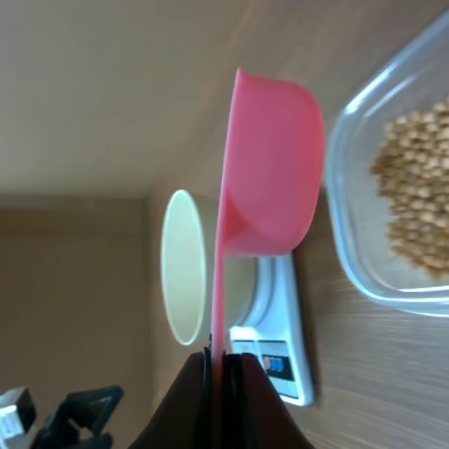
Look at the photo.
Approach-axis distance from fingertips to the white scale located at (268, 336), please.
approx. 0.265 metres
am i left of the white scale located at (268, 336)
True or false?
true
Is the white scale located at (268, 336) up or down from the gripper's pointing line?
down
